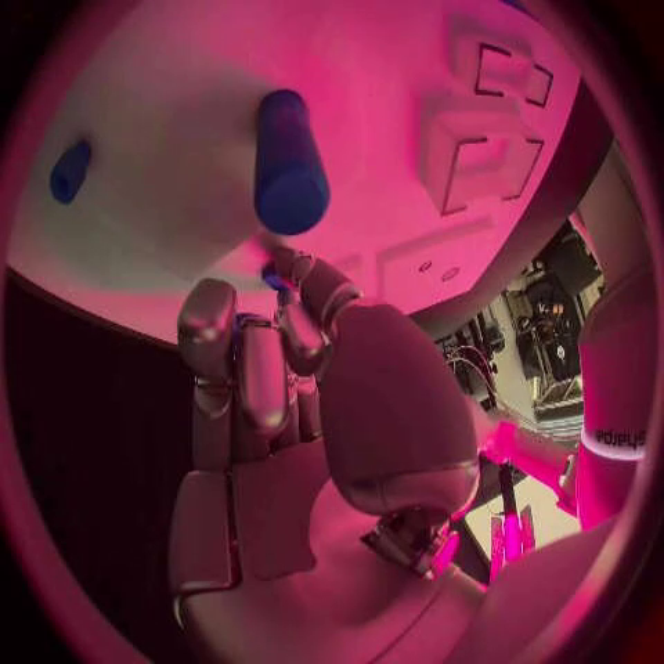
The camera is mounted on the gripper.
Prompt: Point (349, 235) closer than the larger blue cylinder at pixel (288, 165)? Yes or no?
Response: No

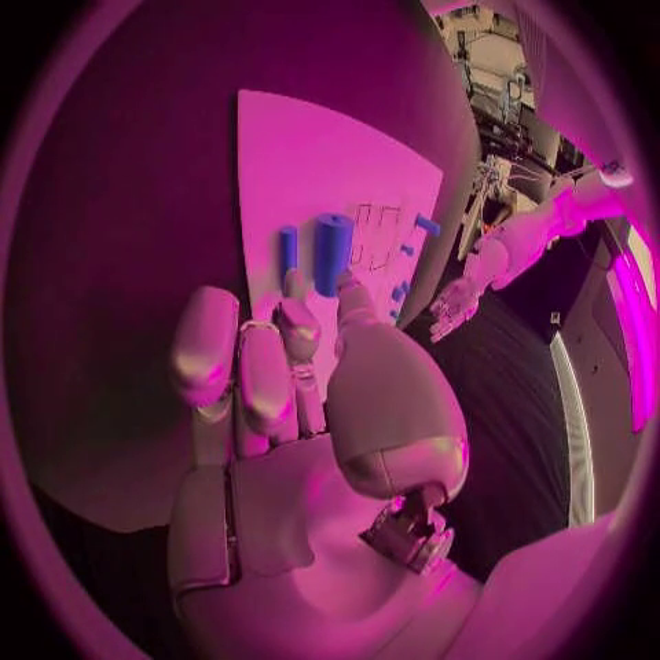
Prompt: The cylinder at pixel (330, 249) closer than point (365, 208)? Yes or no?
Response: Yes

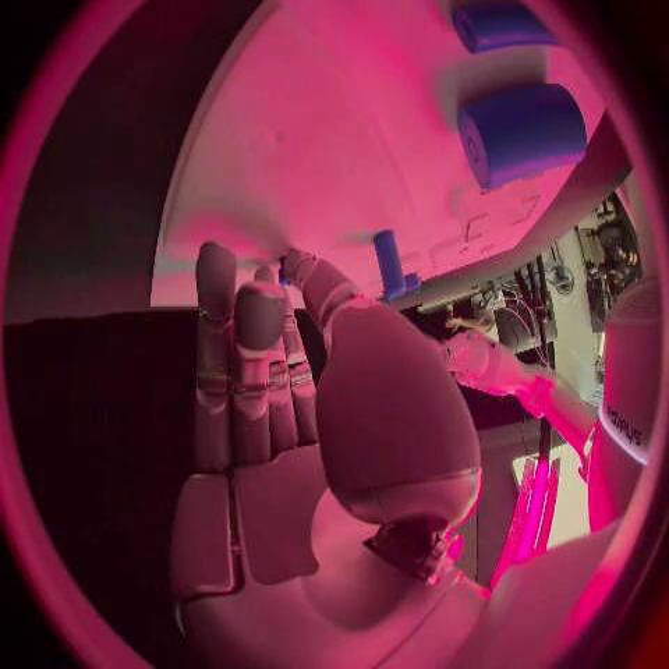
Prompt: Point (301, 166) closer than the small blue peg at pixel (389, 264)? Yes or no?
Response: Yes

